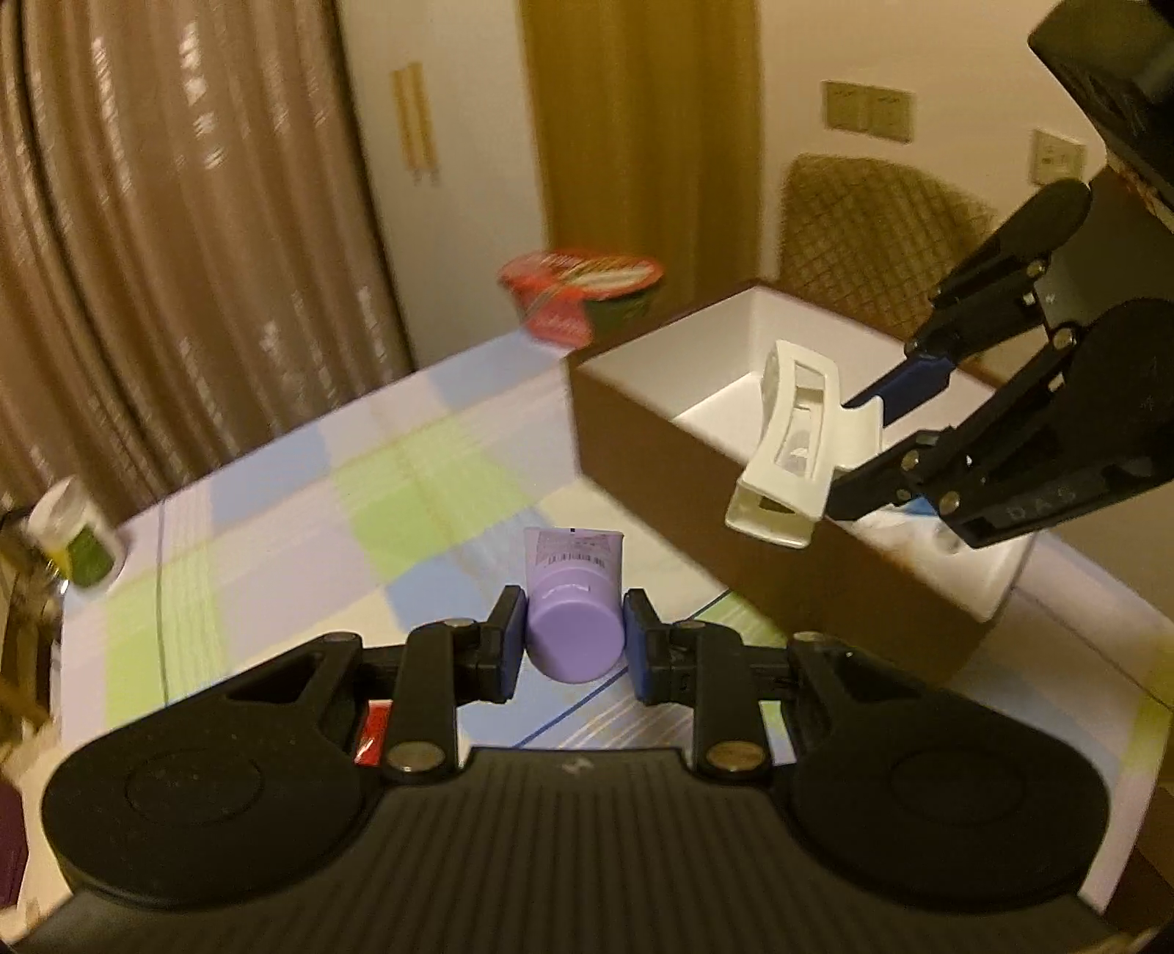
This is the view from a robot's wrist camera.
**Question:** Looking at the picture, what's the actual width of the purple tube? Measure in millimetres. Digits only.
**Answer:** 25

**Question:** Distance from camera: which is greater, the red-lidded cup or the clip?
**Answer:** red-lidded cup

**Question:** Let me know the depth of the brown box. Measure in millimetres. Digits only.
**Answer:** 345

